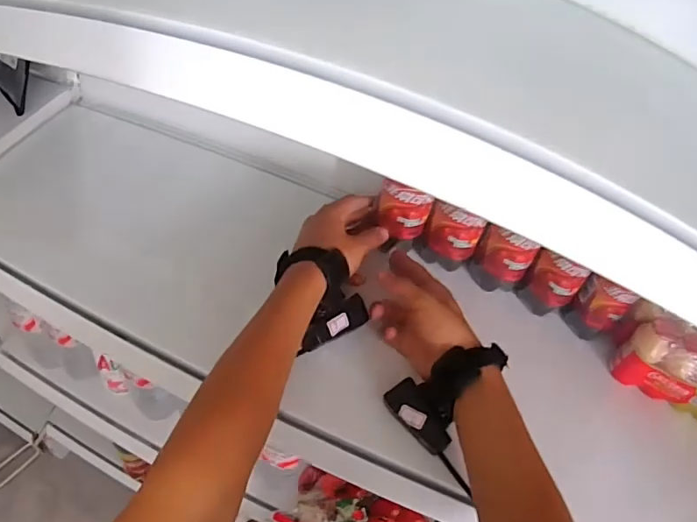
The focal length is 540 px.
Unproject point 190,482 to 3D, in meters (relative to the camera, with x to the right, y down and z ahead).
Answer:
(-0.093, 0.129, 0.287)

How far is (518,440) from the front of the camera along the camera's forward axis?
14.79 inches

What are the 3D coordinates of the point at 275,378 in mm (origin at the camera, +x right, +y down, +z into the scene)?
(-54, 86, 387)

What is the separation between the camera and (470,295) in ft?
2.018

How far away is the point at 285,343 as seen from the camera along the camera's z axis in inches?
16.18

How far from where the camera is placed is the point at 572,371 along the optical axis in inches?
22.73

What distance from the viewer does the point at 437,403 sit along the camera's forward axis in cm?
45.0

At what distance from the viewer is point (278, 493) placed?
2.265 ft

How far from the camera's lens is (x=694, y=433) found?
528mm

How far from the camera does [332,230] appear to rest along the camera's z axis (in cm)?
53.9

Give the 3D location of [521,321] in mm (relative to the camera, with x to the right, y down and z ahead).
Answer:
(203, 68, 606)

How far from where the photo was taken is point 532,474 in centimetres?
35.4

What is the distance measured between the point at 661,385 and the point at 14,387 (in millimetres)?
1159
